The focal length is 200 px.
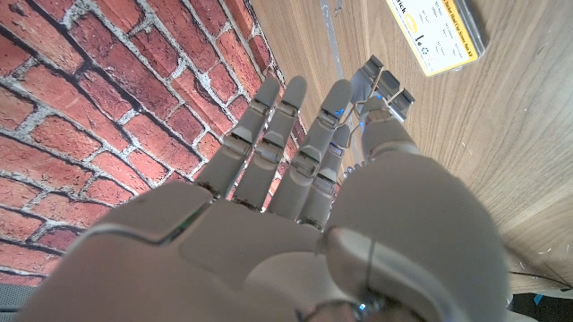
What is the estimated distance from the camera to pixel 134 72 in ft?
1.267

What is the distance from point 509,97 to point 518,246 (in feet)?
1.020

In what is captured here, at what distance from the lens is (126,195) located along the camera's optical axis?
1.768 ft

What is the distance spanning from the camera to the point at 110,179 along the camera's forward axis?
0.499 meters

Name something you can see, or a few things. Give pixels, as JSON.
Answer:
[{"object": "clamp", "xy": [380, 82]}]

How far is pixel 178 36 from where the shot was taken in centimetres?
41.5

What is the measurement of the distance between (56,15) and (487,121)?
0.656 m

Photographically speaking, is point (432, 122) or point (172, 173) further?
point (172, 173)

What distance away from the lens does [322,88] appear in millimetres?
508

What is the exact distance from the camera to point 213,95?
0.517 meters

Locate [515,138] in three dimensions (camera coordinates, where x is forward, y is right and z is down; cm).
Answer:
(24.5, 27.7, -3.4)

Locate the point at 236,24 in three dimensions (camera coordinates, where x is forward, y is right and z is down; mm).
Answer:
(491, -131, -326)

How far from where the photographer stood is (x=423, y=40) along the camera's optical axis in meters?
0.233

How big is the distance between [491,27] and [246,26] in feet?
1.596

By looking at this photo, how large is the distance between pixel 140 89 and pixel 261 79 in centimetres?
30.1

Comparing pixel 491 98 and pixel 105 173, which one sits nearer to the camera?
pixel 491 98

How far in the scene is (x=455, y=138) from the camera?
30.8 cm

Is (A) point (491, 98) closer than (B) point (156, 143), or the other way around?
(A) point (491, 98)
